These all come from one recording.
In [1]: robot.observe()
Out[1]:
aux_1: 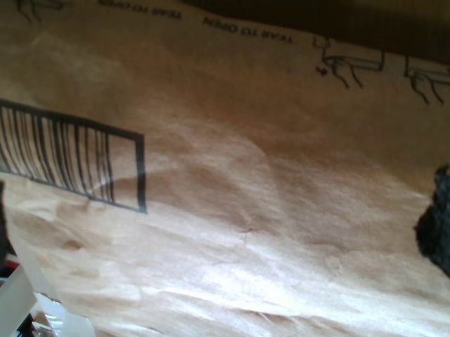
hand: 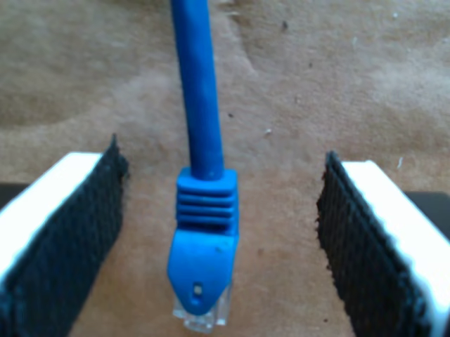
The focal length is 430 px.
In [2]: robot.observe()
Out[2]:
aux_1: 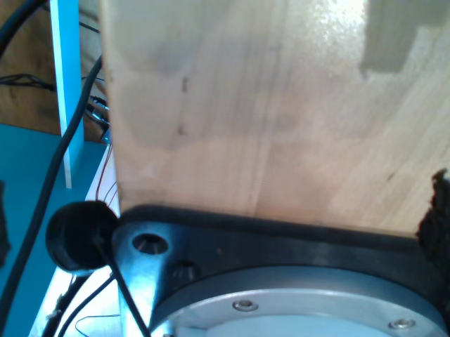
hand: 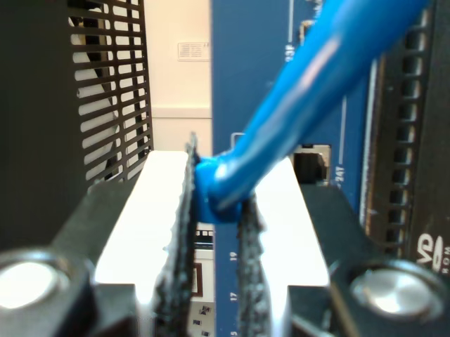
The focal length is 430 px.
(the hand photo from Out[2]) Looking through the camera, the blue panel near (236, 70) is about 13 cm away.
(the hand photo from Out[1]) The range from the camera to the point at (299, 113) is 9 cm.
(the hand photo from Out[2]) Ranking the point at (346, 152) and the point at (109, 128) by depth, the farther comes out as the point at (109, 128).
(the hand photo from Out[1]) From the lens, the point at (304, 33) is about 9 cm away.
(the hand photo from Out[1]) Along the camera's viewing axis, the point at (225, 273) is 9 cm out.
